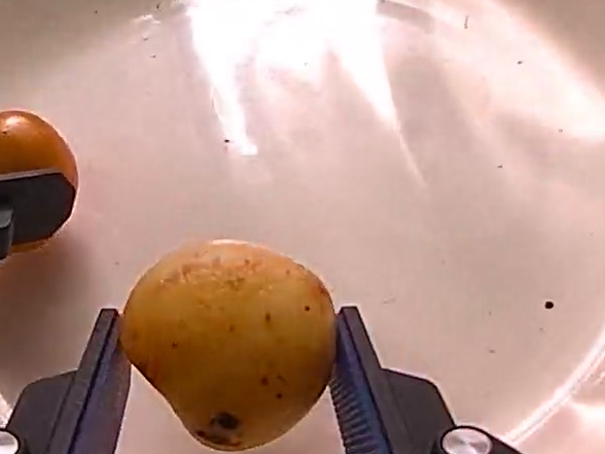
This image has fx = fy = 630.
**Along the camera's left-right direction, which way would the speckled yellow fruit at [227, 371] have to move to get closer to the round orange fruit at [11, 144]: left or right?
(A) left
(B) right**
A

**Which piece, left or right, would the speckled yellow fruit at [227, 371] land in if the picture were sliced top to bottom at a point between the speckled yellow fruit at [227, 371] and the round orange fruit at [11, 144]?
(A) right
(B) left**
A

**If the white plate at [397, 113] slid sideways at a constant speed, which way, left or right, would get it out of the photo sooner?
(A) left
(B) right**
B

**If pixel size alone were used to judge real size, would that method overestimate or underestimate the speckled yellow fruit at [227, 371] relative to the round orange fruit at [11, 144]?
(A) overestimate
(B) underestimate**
A

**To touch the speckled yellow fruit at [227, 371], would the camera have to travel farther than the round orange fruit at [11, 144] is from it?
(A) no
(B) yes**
A

